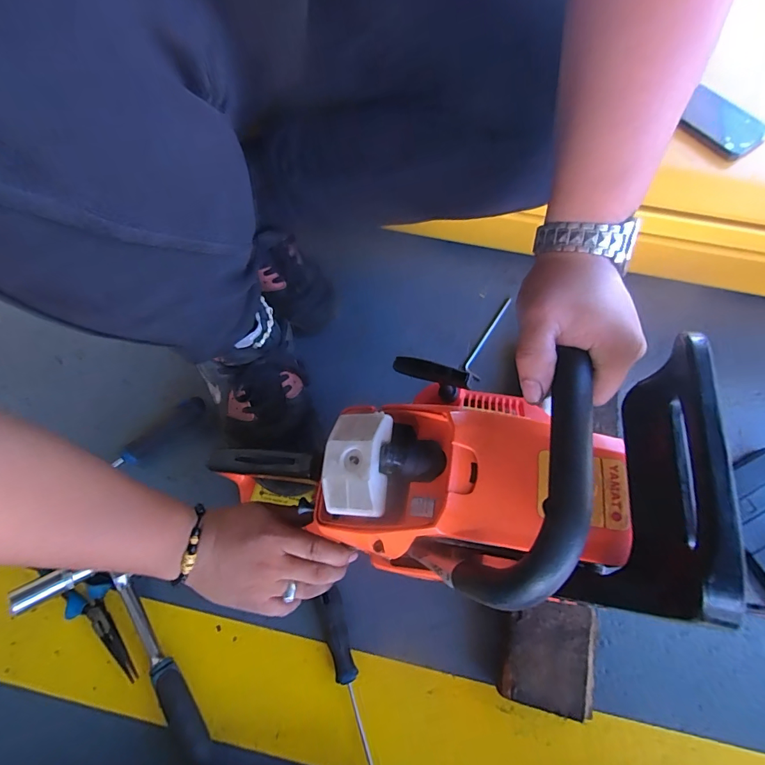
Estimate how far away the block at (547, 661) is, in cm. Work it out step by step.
Edge pixels: (550, 601), (550, 713)
Physical span ≈ 11.4 cm
Apparent span = 713 − 601 = 112 px
Focal length ≈ 410 px
Distance from the camera = focal length × physical span ÷ apparent span = 410 × 11.4 ÷ 112 = 41.7 cm
